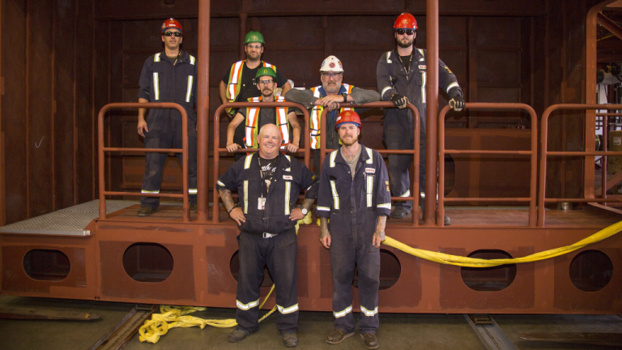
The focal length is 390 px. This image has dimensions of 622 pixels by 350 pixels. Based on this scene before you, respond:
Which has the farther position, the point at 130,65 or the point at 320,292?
the point at 130,65

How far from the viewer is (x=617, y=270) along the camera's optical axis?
13.3 ft

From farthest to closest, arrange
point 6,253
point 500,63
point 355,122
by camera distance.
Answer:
point 500,63 → point 6,253 → point 355,122

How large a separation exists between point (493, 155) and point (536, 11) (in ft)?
8.48

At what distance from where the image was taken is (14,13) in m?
4.87

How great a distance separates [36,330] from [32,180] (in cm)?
201

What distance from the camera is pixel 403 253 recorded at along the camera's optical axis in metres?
4.12

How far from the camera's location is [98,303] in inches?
196

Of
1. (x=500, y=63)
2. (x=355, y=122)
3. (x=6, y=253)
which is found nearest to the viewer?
(x=355, y=122)

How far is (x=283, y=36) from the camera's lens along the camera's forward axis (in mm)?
7594

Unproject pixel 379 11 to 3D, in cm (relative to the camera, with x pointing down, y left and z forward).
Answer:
(-290, -122, 700)

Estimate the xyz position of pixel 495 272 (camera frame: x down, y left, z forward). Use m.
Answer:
(1.30, -2.46, 5.27)

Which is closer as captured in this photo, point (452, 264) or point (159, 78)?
point (452, 264)

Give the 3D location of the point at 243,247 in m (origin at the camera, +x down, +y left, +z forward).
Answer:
(0.71, 0.66, 3.84)

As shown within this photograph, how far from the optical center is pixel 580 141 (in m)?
5.47

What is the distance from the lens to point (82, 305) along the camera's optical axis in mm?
4883

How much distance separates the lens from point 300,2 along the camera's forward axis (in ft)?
23.0

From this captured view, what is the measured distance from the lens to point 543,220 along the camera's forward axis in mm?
4078

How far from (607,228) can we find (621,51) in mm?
9993

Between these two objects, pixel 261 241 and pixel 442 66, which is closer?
pixel 261 241

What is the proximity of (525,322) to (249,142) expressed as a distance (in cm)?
373

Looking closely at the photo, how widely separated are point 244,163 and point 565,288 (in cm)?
354

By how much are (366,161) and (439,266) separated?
4.66ft
